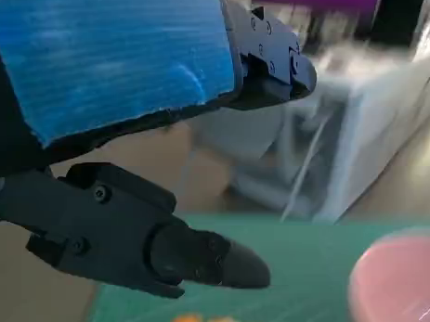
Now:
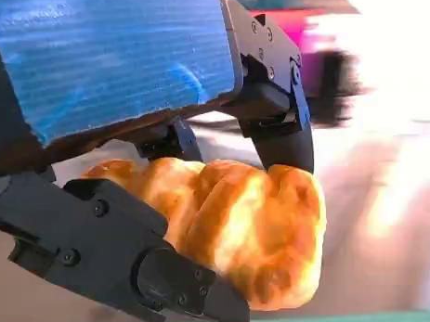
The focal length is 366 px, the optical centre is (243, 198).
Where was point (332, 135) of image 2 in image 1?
[401, 63]
